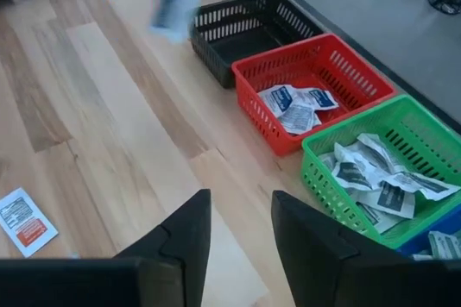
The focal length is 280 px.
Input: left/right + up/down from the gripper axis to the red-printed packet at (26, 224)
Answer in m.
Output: Left: 0.180 meters and down: 0.093 meters
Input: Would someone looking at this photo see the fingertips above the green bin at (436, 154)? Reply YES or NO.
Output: NO
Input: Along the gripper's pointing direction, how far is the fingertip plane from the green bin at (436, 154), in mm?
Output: 180 millimeters
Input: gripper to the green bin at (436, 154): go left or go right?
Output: Right
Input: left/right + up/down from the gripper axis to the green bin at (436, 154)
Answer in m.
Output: Right: 0.223 meters and down: 0.050 meters
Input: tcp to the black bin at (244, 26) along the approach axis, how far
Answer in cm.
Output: 35.7 centimeters
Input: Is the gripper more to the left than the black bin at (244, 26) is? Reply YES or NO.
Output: YES
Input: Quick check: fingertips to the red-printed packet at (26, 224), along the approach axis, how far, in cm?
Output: 11.5 centimeters
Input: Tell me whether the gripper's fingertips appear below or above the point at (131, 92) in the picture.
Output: Below
